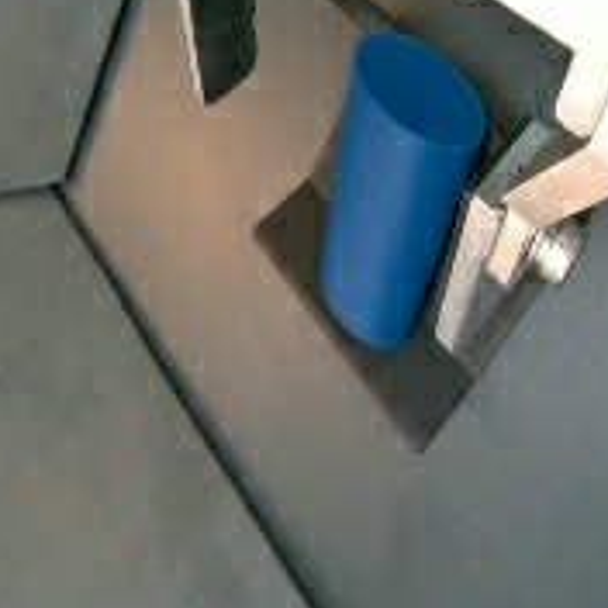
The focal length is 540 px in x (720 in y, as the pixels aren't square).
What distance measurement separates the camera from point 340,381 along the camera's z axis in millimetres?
308

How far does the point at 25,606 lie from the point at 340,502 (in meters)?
0.194

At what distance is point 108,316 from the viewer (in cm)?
38.6

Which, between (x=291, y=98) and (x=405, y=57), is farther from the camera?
(x=291, y=98)

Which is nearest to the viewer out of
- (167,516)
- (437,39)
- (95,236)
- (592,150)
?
(592,150)

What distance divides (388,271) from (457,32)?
102 mm

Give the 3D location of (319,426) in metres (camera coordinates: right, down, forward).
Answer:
(0.009, 0.054, 0.319)

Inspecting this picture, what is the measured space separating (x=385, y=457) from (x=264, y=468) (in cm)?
8.5

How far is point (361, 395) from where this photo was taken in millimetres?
302

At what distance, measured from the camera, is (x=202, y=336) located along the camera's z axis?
360mm

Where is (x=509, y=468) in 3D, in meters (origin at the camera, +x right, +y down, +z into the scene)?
(0.100, 0.060, 0.264)

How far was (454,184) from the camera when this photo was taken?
0.190 m

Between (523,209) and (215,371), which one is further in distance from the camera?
(215,371)

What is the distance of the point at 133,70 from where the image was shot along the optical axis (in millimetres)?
369

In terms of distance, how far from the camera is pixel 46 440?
356 mm

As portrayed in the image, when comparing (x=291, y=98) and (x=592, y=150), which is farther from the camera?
(x=291, y=98)

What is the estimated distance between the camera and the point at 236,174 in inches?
13.05

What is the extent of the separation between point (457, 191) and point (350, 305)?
0.233 ft

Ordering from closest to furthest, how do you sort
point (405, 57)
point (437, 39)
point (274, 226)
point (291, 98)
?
1. point (405, 57)
2. point (437, 39)
3. point (274, 226)
4. point (291, 98)

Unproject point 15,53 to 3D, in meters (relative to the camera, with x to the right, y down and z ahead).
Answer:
(-0.199, -0.130, 0.367)

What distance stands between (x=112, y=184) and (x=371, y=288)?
0.240 metres

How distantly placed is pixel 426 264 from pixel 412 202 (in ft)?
0.101

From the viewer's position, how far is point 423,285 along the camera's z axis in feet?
0.753
